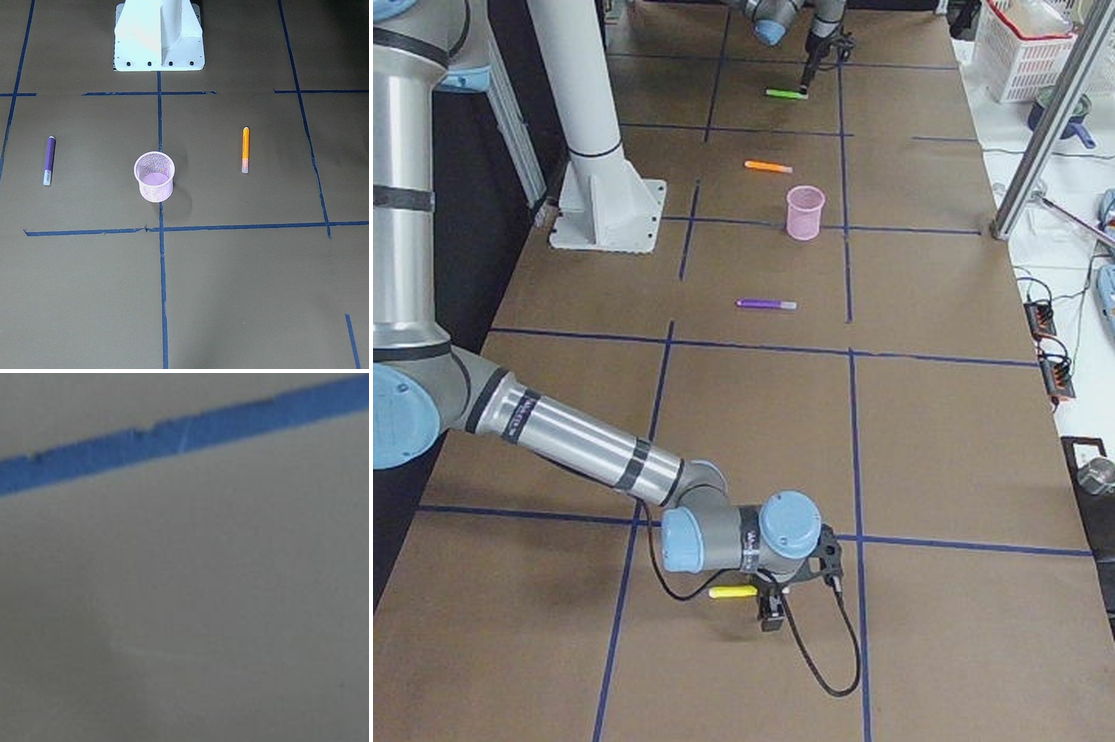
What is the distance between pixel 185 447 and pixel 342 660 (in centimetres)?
7.9

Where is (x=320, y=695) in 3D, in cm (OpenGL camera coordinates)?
(4.1, -4.2, -22.0)

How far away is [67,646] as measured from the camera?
216mm

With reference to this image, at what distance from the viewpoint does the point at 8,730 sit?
219mm

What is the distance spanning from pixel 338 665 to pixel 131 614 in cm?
6.4

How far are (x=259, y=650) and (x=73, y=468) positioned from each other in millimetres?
76

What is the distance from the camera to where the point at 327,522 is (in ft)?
0.699

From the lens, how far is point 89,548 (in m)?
0.212

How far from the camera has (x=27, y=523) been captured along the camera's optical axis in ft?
0.692

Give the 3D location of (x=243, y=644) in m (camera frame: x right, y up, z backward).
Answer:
(0.018, -0.026, -0.217)

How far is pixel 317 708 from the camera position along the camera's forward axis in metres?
0.221

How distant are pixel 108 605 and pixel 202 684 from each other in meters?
0.037

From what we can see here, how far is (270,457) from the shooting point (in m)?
0.210

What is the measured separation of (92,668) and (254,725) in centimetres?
5.2

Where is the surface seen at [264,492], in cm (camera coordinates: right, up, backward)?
(2.3, 1.9, -21.1)

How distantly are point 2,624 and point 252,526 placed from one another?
79 millimetres

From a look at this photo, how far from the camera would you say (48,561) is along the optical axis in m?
0.213

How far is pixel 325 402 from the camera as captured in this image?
20.9cm
